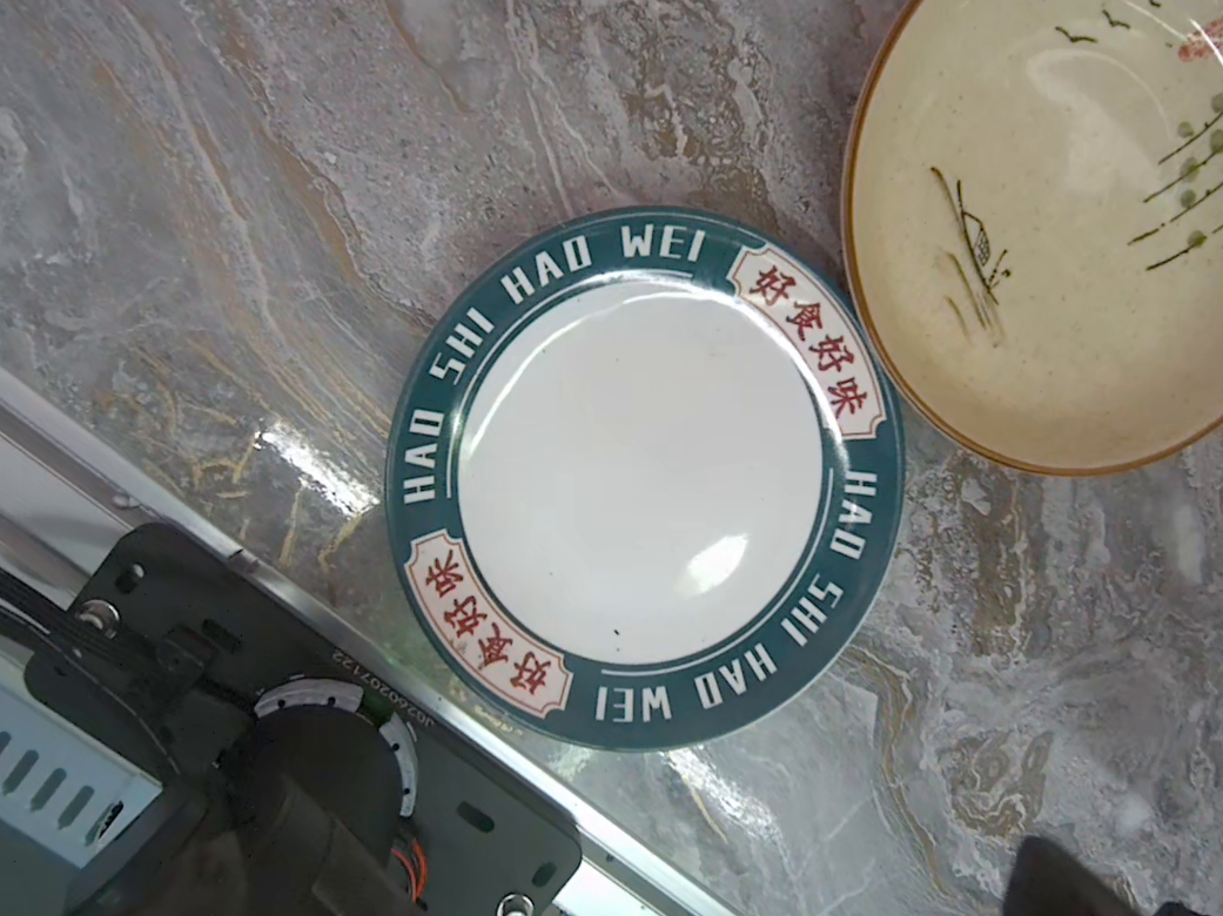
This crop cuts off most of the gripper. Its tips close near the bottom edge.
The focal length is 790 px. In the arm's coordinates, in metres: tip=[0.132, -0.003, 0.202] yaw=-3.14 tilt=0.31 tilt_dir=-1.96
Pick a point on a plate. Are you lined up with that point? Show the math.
Plate: pixel (643, 442)
Spot straight below the gripper: (547, 480)
Offset right in the picture ≈ 0.036 m
Offset up in the picture ≈ 0.012 m
Picture right, in the arm's axes = (cos(yaw), sin(yaw)) = (cos(-3.14), sin(-3.14)) = (-1.000, -0.002)
Picture up, in the arm's axes = (-sin(yaw), cos(yaw)) = (0.002, -1.000)
Move = offset right × picture right + offset up × picture up = 0.036 × (-1.000, -0.002) + 0.012 × (0.002, -1.000) = (-0.036, -0.012) m
New position = tip + move = (0.132, -0.003) + (-0.036, -0.012) = (0.096, -0.015) m
Distance to move = √((-0.036)² + (-0.012)²) = 0.038 m
Lined up (within 0.02 m)? 0.038 ≥ 0.02, so no
